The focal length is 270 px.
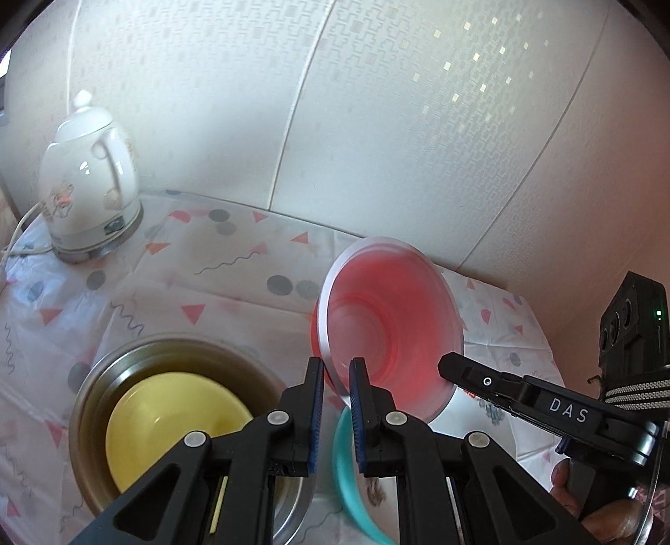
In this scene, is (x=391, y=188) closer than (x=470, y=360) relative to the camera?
No

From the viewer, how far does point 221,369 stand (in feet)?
0.579

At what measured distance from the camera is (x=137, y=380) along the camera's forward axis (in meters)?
0.148

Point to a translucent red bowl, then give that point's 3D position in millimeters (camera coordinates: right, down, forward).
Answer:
(390, 330), at (42, 44, 198)

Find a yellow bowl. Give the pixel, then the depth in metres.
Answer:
(175, 422), 0.158 metres

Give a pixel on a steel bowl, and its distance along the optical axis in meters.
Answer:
(117,361), 0.139 meters

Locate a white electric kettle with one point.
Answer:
(91, 181)

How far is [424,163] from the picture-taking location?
366mm

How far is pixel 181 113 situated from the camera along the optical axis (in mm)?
279

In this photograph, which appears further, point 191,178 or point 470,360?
point 191,178

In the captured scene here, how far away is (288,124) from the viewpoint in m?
0.317

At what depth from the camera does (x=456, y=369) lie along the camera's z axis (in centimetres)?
15.0

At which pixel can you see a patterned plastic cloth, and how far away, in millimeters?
(232, 268), 301 millimeters

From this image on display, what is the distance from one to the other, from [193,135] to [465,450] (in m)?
0.421

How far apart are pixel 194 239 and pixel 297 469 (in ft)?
1.045

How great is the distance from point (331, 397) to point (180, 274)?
0.686ft

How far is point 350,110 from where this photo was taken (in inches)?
12.13

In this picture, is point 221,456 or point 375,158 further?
point 375,158

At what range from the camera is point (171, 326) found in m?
0.225

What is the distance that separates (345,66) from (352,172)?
0.521ft

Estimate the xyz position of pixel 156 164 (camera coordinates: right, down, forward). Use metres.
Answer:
(-0.270, -0.172, 0.323)

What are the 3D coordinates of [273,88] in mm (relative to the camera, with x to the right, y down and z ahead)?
(-77, -236, 278)
